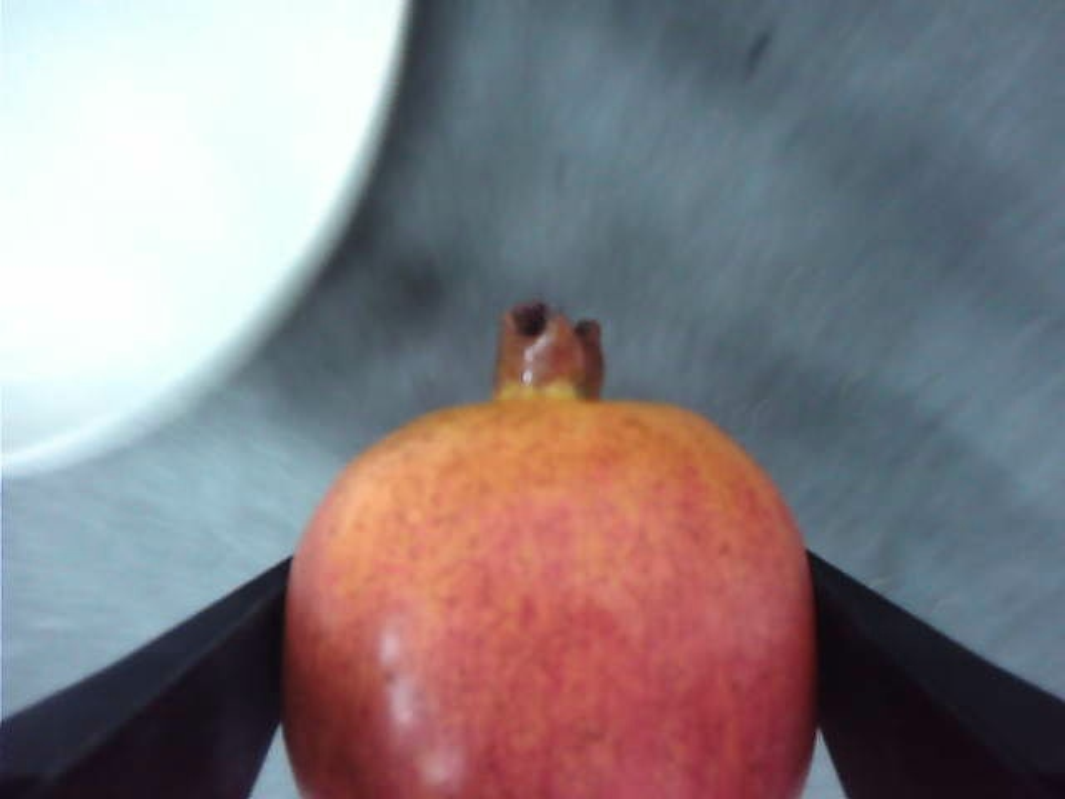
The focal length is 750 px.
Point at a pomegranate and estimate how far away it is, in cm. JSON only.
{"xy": [549, 583], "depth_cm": 8.0}
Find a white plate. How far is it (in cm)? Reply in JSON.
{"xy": [152, 200], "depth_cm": 16.0}
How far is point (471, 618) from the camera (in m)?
0.08
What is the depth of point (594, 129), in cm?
15.6
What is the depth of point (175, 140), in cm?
15.8
